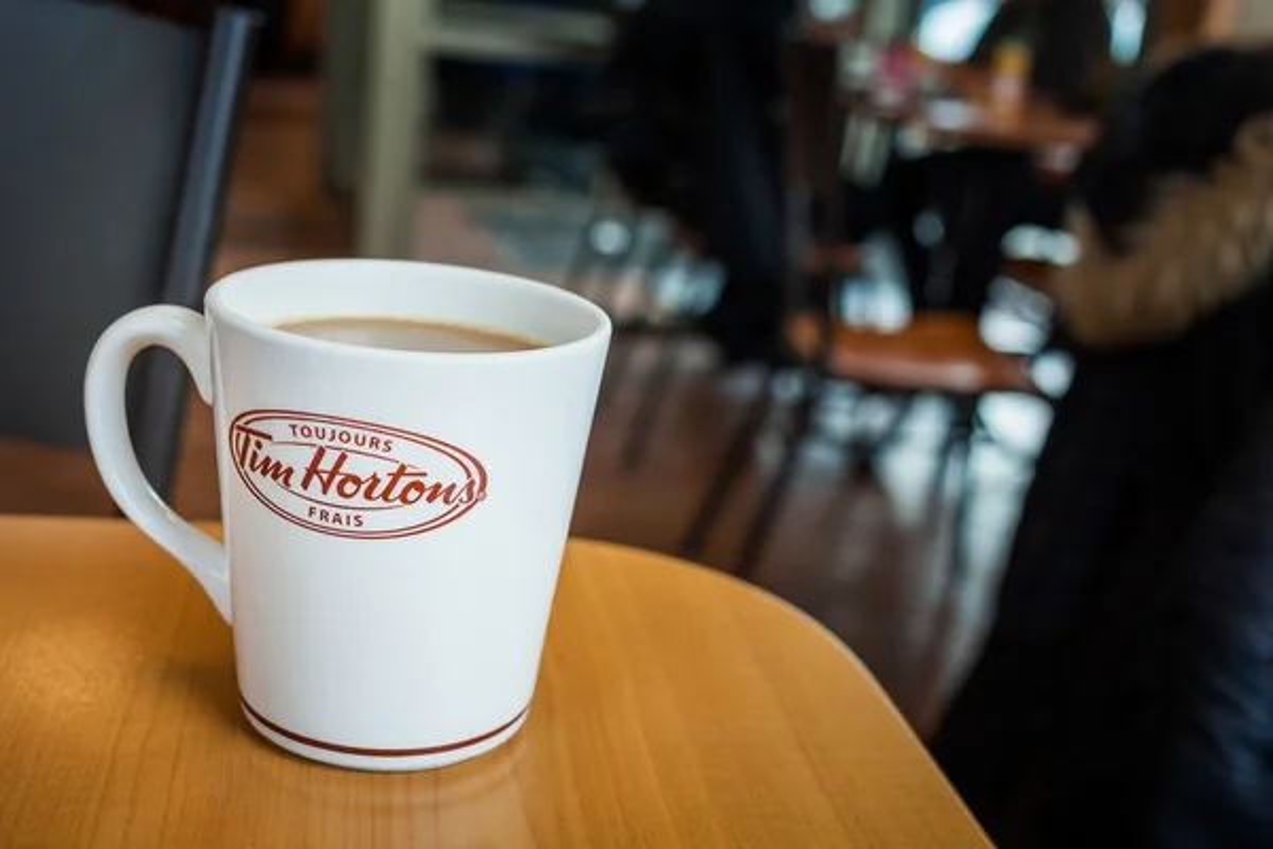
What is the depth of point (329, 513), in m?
0.340
